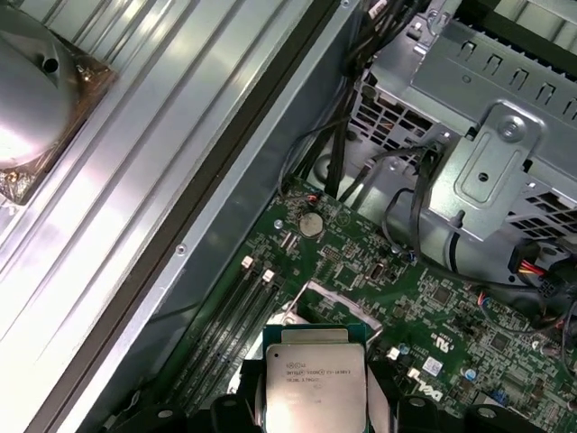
Is the metal drive bracket near <480, 180> more than 70 millimetres wide, edge to edge?
A. Yes B. No
Answer:
B. No
The metal drive bracket near <480, 180>: how long?
A. 154 millimetres B. 87 millimetres
Answer:
B. 87 millimetres
